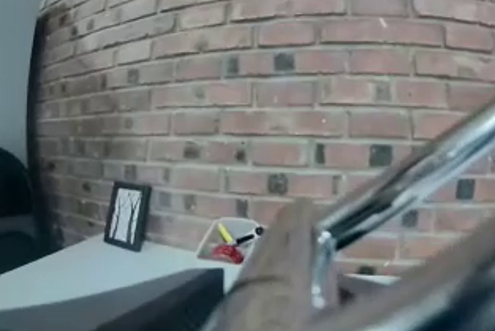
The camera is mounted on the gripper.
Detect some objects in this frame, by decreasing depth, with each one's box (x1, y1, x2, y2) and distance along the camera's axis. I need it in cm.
1. black picture frame: [104, 182, 152, 252], 52.2 cm
2. white bin: [196, 217, 259, 263], 46.6 cm
3. red object: [210, 244, 244, 264], 39.1 cm

